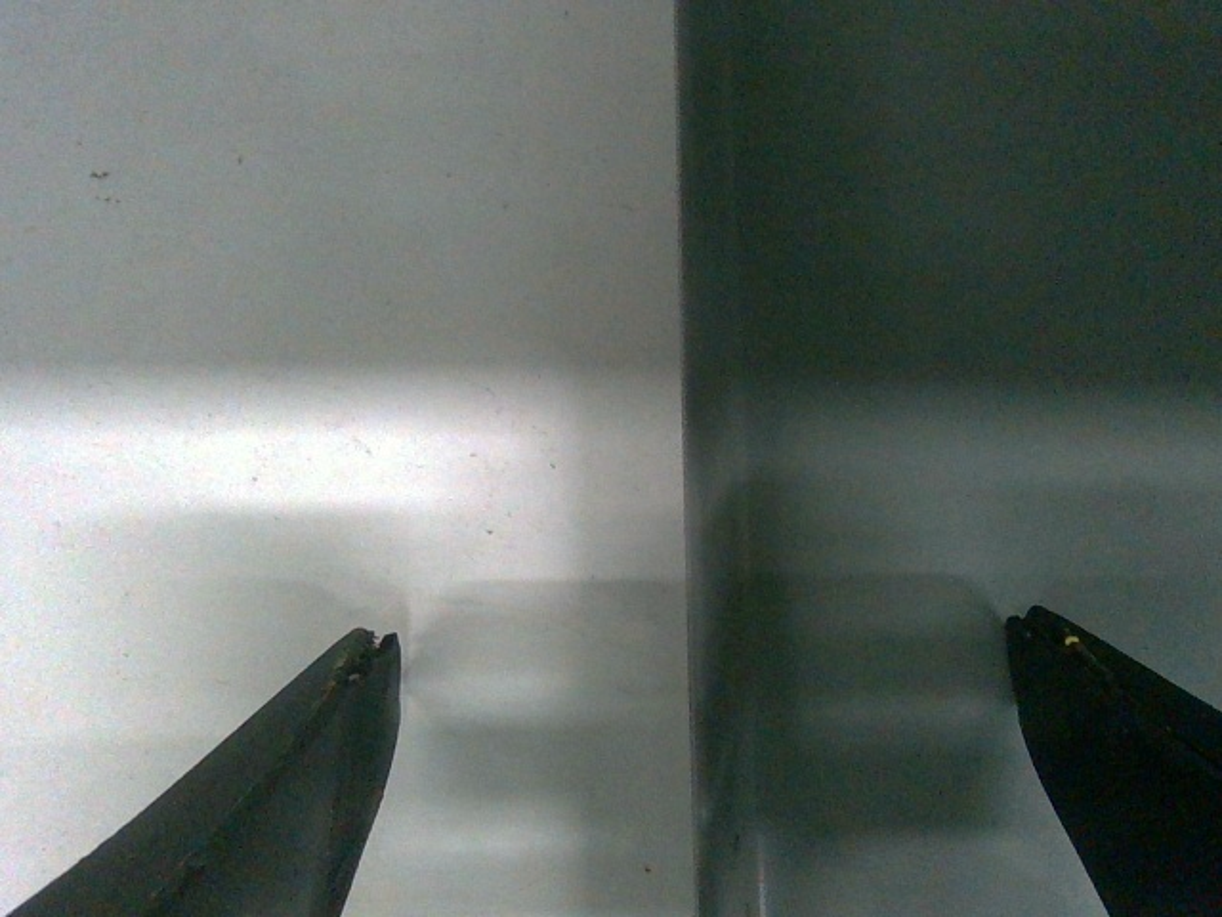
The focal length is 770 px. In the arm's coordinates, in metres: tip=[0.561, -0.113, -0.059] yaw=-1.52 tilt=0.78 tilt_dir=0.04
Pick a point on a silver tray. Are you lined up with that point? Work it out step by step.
Silver tray: at (917, 383)
Going straight down, the gripper lands at: (696, 648)
Gap right in the image ~ 0.033 m
Gap up in the image ~ 0.036 m
Image right, in the arm's axes = (cos(yaw), sin(yaw)) = (cos(-1.52), sin(-1.52)) = (0.051, -0.999)
Image up, in the arm's axes = (-sin(yaw), cos(yaw)) = (0.999, 0.051)
Move = gap right * image right + gap up * image up = 0.033 * (0.051, -0.999) + 0.036 * (0.999, 0.051) = (0.038, -0.031) m
Target = tip + move = (0.561, -0.113) + (0.038, -0.031) = (0.599, -0.144) m
Length of the move = sqrt(0.038**2 + (-0.031)**2) = 0.049 m
Lined up (within 0.02 m)? 0.049 >= 0.02, so no
